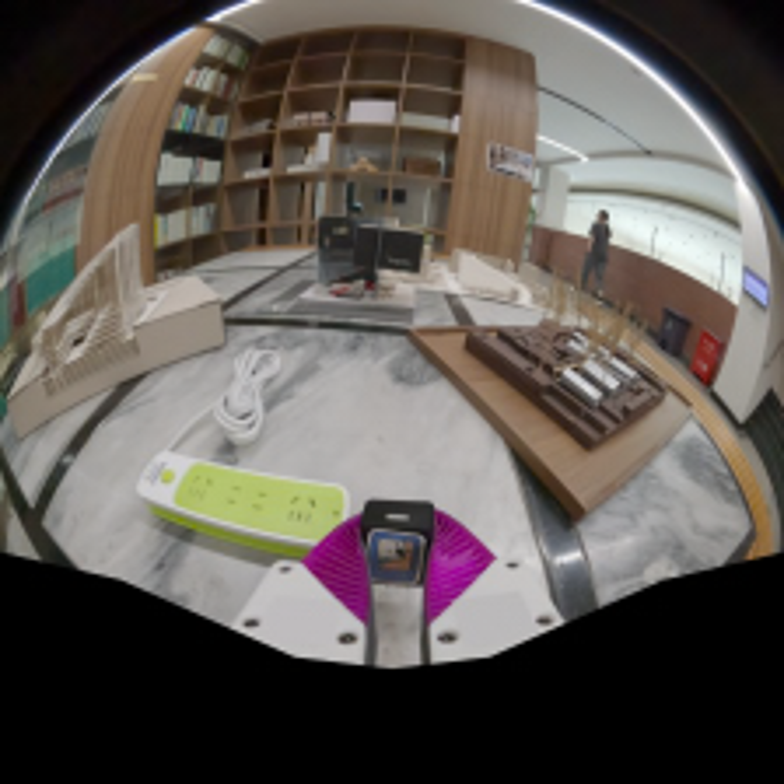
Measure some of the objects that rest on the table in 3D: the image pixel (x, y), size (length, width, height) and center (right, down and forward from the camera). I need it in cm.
1. green white power strip: [281, 516]; [19.5, 6.1, 3.0]; [-13.4, 9.7, 21.5] cm

